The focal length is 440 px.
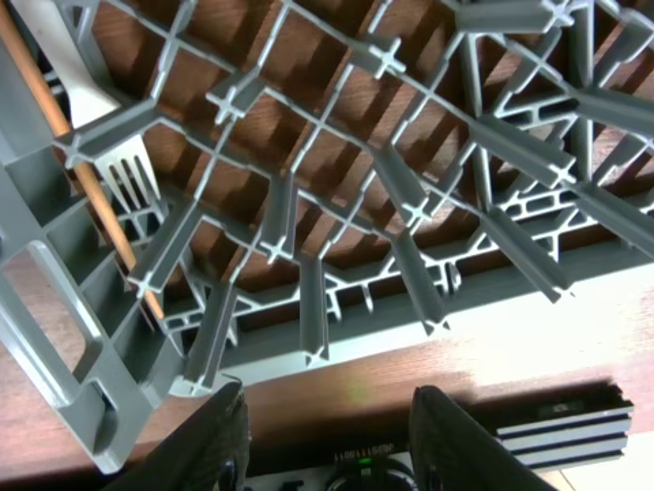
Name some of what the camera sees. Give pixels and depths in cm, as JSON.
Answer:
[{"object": "fork tines", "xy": [121, 184], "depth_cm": 22.1}]

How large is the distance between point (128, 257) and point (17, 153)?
0.240 ft

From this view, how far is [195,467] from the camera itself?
0.207ft

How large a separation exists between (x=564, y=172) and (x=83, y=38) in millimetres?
208

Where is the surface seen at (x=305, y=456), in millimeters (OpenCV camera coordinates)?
(-17, 166, 348)

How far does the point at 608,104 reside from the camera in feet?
0.647

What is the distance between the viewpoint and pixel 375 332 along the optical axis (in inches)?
10.25

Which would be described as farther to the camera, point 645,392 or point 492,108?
point 645,392

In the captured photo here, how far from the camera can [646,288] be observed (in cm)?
29.9

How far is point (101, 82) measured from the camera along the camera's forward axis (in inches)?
8.12

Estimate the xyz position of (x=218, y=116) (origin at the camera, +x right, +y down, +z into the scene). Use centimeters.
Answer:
(-3.4, -4.1, 14.1)

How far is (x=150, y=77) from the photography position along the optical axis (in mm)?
221

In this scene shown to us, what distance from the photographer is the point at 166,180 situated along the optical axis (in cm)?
24.5

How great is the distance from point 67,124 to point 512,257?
0.221 m

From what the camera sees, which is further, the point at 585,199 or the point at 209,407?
the point at 585,199

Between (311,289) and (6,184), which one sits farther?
(311,289)

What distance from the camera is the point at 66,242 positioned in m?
0.210

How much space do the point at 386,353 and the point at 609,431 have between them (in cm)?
18.3
